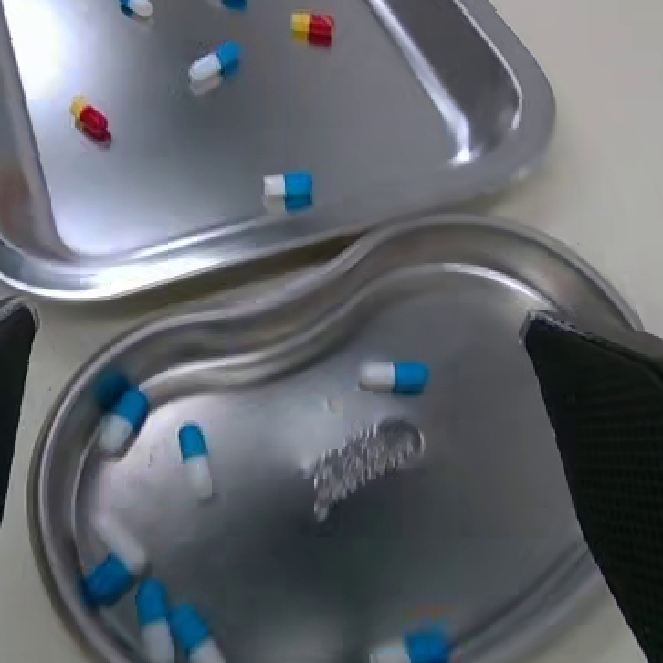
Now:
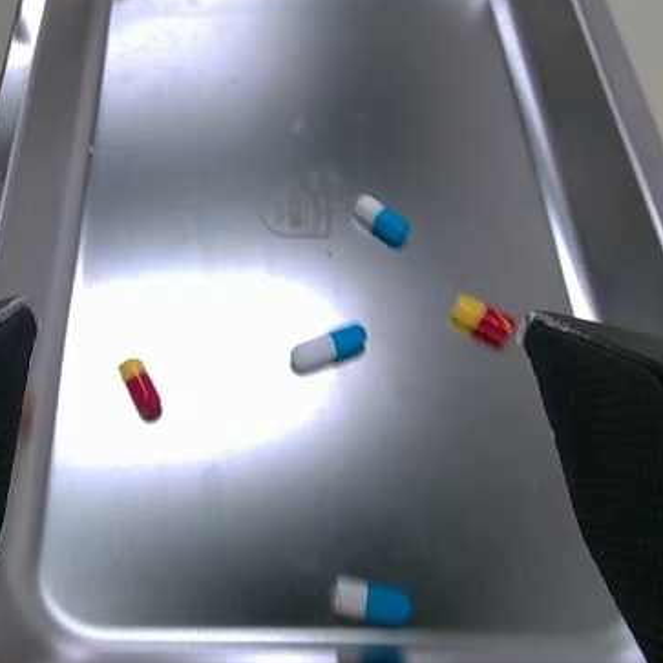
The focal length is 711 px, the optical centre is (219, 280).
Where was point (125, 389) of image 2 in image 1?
[81, 123]
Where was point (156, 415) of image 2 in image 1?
[106, 136]
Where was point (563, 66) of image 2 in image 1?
out of view
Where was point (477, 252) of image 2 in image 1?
out of view
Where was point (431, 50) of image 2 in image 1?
out of view
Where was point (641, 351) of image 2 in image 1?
on the gripper
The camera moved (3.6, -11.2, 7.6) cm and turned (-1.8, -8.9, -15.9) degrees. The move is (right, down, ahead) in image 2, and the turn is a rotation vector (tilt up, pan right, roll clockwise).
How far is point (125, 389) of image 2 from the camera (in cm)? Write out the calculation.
Match in image 1: (81, 123)
Lens distortion: small
Without the rotation = (81, 123) rotated by (1.8, 8.9, 15.9) degrees = (242, 85)
Shift in y = 85 − 389 = -304 px
Pixels from centre = 85 − 280 = -195 px
Depth = (focal length × move down − pixels from centre × move ahead) ÷ shift = (711 × (-11.2) − (-195) × 7.6) ÷ (-304) = (-7963.2 − (-1482)) ÷ (-304) = -6481.2 ÷ (-304) = 21.3 cm
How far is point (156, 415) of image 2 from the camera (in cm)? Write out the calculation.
Match in image 1: (106, 136)
Lens distortion: small
Without the rotation = (106, 136) rotated by (1.8, 8.9, 15.9) degrees = (262, 104)
Shift in y = 104 − 415 = -311 px
Pixels from centre = 104 − 280 = -176 px
Depth = (focal length × move down − pixels from centre × move ahead) ÷ shift = (711 × (-11.2) − (-176) × 7.6) ÷ (-311) = (-7963.2 − (-1337.6)) ÷ (-311) = -6625.6 ÷ (-311) = 21.3 cm
